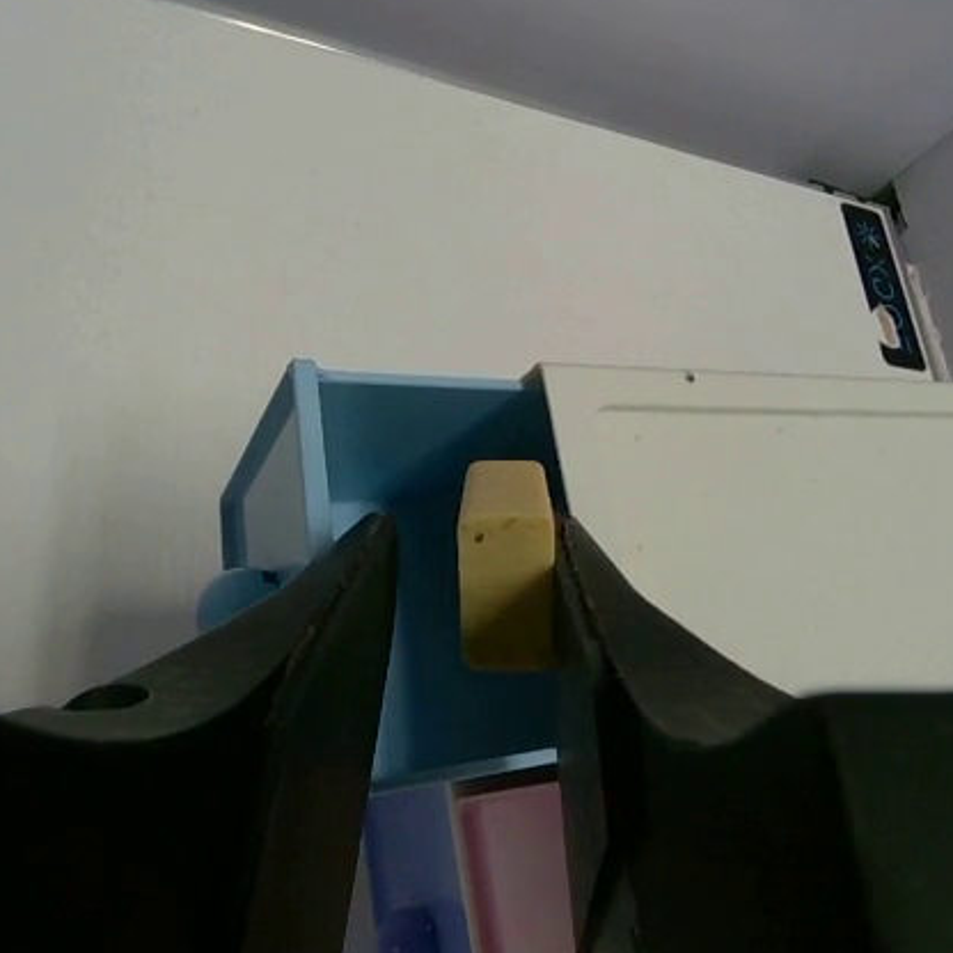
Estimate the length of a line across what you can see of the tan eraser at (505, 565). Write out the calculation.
True span ≈ 1.3 cm
Edges: (459, 565), (550, 565)
Span in the image = 550 - 459 = 91 px
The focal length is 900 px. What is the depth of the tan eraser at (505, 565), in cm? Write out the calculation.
Distance = focal length · true span / span in the image = 900 · 1.3 / 91 = 12.9 cm
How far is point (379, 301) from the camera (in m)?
0.365
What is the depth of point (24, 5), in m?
0.344
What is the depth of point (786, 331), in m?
0.474
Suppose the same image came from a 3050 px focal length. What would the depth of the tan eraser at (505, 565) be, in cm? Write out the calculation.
Distance = focal length · true span / span in the image = 3050 · 1.3 / 91 = 43.6 cm
